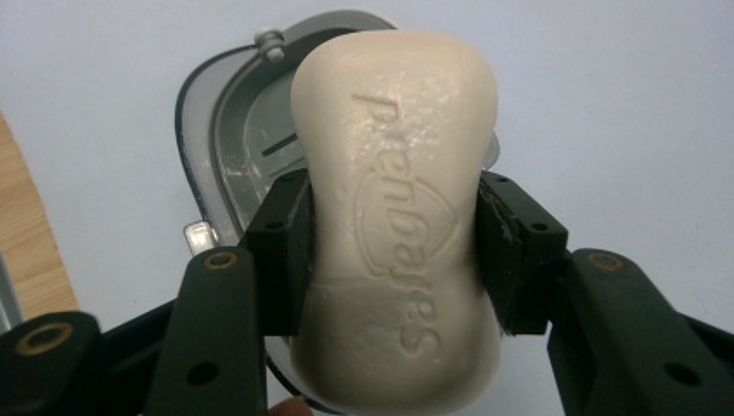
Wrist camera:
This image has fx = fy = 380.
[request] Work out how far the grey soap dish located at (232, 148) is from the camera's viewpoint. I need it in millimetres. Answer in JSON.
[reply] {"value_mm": 140}
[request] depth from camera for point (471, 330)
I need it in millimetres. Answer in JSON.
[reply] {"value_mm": 77}
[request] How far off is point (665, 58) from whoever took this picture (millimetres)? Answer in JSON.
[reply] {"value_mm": 170}
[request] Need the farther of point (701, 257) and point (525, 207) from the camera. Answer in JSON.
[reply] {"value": "point (701, 257)"}
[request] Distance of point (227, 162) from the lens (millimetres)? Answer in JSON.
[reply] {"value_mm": 137}
